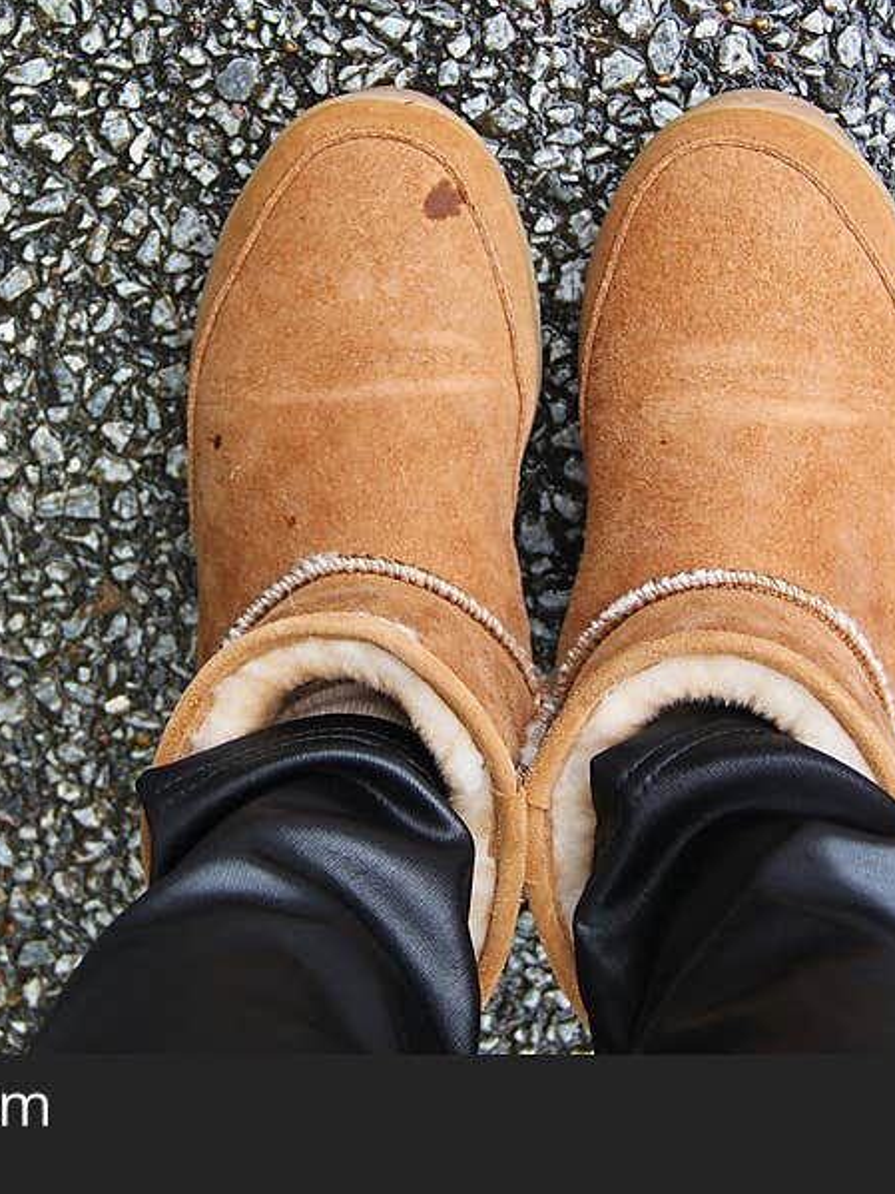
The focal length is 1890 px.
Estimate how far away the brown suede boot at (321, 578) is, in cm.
55.7
